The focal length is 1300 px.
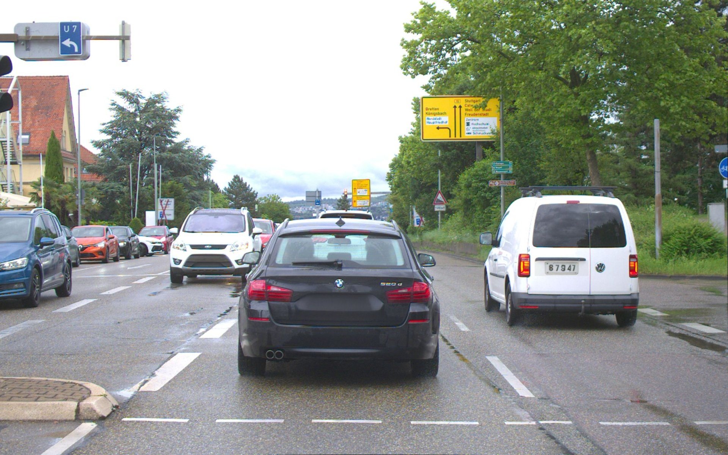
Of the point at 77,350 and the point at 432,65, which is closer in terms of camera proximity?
the point at 77,350

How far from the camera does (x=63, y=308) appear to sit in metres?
20.9

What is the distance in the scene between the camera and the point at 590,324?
59.5 feet

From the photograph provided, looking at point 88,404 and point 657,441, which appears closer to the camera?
point 657,441

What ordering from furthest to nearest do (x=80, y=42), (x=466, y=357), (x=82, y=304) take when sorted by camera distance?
(x=80, y=42) → (x=82, y=304) → (x=466, y=357)

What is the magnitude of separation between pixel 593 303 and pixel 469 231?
5044cm

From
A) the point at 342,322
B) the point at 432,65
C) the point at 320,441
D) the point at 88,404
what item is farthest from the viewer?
the point at 432,65

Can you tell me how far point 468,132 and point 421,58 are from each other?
12.1m

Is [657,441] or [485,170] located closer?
[657,441]

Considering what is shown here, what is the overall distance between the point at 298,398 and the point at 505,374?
2.49 meters

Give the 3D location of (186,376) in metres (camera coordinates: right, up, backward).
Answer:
(-1.62, -1.41, -12.05)

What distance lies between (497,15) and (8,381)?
107 feet

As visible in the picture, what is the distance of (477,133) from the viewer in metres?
57.6

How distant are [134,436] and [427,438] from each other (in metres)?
1.99

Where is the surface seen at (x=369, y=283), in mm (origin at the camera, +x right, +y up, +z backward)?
(66, -491, -10719)

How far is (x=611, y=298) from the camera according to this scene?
660 inches

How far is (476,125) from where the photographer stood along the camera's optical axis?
57.6 meters

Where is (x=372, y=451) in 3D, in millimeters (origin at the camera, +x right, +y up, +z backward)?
(71, -1486, -8509)

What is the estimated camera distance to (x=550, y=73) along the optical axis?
46.5 m

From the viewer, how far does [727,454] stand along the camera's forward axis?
8.49 metres

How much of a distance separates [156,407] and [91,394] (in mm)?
506

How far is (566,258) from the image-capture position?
54.9ft

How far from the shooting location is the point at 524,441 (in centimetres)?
882
